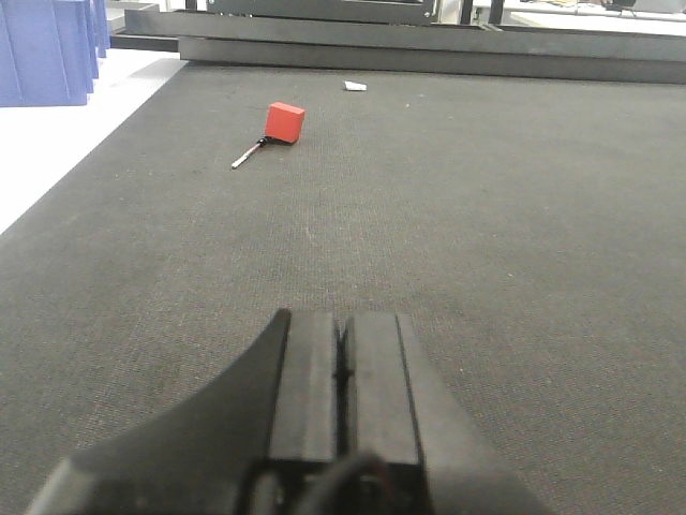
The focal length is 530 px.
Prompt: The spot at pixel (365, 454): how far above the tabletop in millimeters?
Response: 142

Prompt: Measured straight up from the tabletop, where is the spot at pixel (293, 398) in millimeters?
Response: 142

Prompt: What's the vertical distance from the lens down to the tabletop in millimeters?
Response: 204

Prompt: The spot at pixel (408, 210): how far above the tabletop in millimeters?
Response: 0

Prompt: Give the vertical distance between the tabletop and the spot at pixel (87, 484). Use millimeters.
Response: 151

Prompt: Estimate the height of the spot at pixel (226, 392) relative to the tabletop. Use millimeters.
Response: 141

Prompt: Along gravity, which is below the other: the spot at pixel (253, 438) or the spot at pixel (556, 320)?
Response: spot at pixel (556, 320)

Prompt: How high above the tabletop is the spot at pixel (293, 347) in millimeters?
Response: 138

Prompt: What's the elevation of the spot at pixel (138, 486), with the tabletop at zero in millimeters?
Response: 151

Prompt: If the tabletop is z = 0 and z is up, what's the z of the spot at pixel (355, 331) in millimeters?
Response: 138

